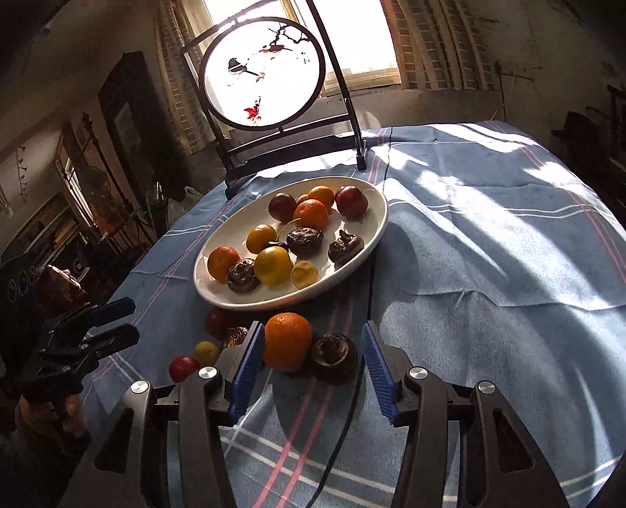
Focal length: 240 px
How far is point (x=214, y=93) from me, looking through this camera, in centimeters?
~43.5 cm.
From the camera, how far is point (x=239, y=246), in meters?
~0.347 m.
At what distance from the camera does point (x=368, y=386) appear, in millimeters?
~151 mm.
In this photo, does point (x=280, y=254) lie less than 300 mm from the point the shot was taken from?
Yes.
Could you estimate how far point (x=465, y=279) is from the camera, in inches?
~6.7 in.
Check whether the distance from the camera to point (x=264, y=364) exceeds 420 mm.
No.
